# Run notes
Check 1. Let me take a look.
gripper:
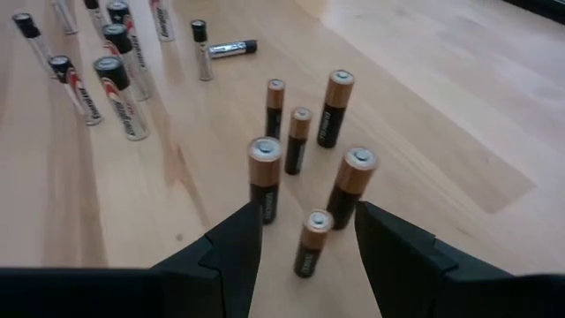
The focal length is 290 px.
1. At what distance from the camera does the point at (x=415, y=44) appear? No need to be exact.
I'd say 294 millimetres.
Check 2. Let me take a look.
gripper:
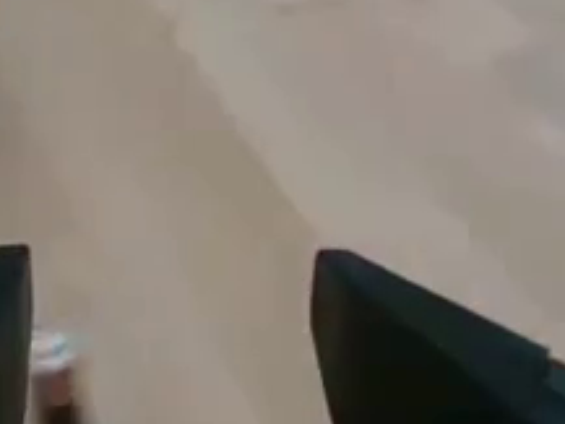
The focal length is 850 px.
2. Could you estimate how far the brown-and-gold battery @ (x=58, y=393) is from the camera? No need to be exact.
Close to 198 millimetres.
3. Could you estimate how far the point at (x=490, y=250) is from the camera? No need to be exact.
Looks like 293 millimetres.
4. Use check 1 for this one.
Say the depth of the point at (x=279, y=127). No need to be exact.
About 174 millimetres from the camera.
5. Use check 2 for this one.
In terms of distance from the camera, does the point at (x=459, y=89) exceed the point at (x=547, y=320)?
Yes
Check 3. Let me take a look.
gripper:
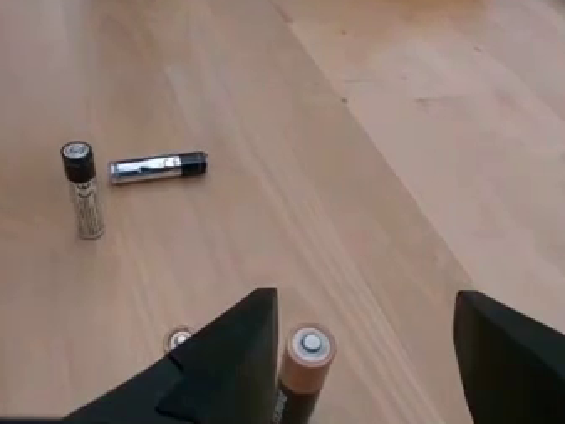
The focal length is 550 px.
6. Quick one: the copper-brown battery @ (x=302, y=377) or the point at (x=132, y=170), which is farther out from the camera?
The point at (x=132, y=170) is more distant.
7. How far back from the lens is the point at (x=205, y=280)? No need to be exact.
It's 218 millimetres away.
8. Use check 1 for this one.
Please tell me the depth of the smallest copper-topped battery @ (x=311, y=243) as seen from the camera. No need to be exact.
106 millimetres.
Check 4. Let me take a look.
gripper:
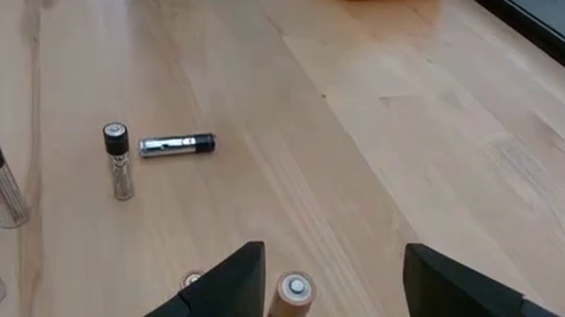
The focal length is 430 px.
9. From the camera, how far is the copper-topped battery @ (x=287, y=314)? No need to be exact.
The copper-topped battery @ (x=287, y=314) sits about 148 millimetres away.
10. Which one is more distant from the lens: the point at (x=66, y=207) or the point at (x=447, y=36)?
The point at (x=447, y=36) is the more distant one.
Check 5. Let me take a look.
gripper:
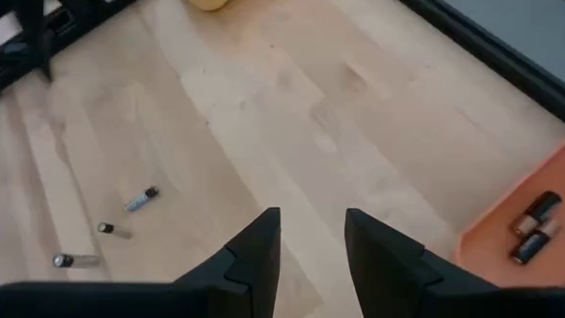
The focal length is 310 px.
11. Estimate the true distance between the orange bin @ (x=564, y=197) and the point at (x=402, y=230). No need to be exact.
About 146 millimetres, straight-line.
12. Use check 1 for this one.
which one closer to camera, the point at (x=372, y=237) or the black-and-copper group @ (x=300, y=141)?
Closer: the point at (x=372, y=237)
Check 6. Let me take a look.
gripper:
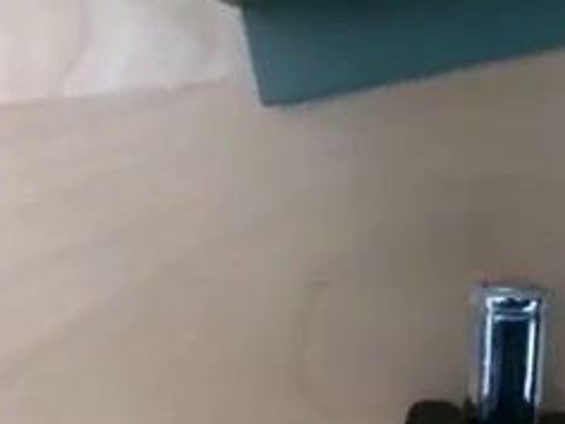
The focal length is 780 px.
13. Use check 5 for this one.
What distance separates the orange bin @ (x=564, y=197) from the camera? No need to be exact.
280 millimetres or so.
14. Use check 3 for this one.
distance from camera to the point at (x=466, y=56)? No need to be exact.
Approximately 381 millimetres.
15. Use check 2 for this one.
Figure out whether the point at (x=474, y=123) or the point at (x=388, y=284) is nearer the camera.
Going with the point at (x=388, y=284).
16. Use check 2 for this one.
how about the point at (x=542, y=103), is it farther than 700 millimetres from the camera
No
